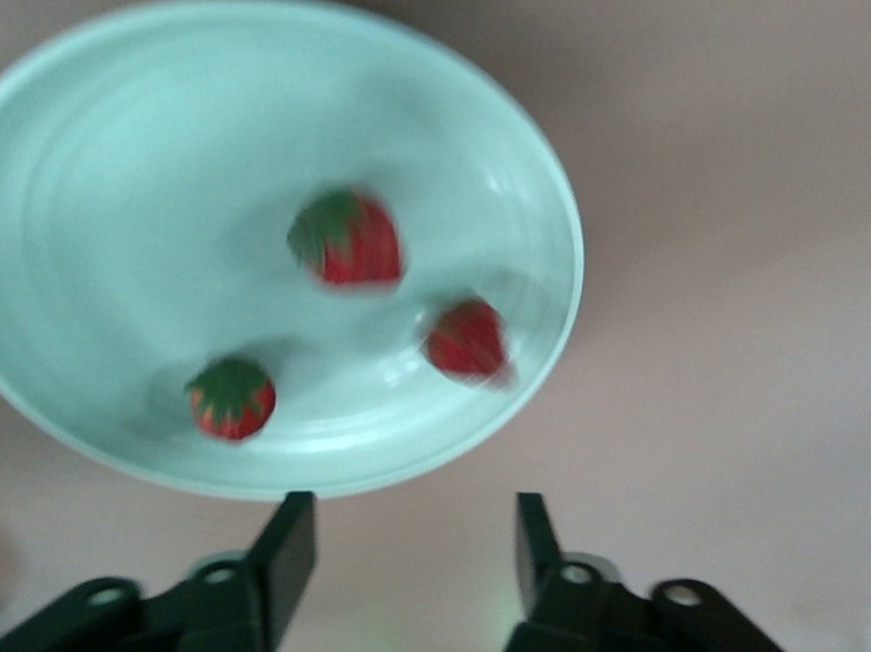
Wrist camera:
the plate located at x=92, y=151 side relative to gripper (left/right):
left
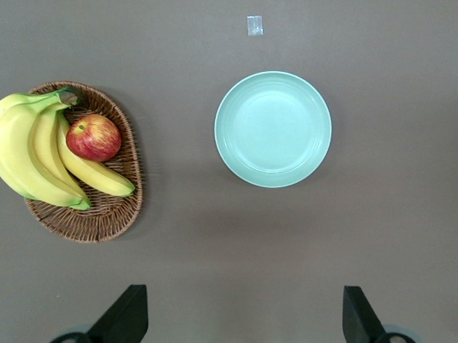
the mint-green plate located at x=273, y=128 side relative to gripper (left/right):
right
